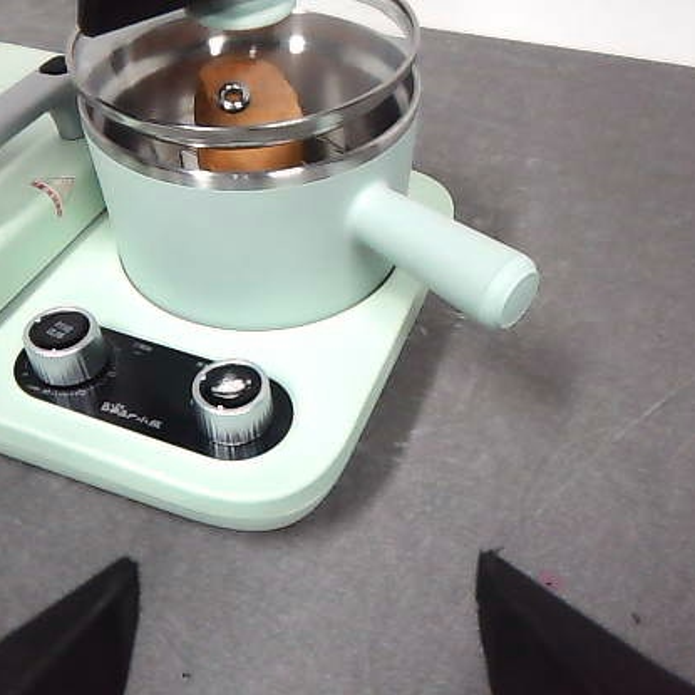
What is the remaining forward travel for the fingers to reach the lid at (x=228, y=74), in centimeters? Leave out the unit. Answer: 27.4
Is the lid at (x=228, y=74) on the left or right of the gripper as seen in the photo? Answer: left
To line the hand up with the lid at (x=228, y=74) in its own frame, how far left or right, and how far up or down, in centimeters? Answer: left: 3.5 and up: 8.5
